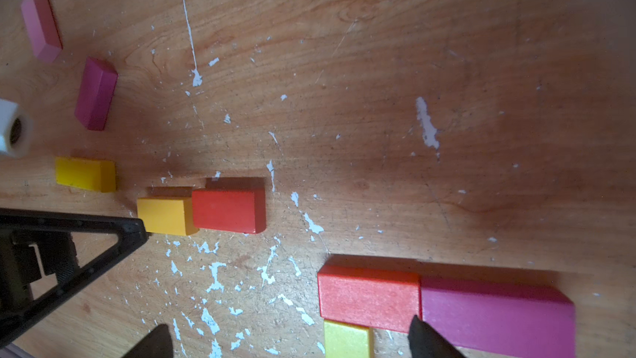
**Question:** What's the biggest dimension of the red block seen at (366, 297) (centimetres)? A rough figure will do.
**Answer:** 6 cm

**Question:** How far off is the pale pink block seen at (36, 9) from whoever took this picture (centimetres)? A rough figure will do.
**Answer:** 27 cm

**Question:** the depth at the red block seen at (366, 297) (centimetres)? A rough figure will do.
**Answer:** 15 cm

**Question:** What depth would a depth sensor at the camera report for the dark pink block seen at (506, 319) (centimetres)? A rough figure will do.
**Answer:** 12 cm

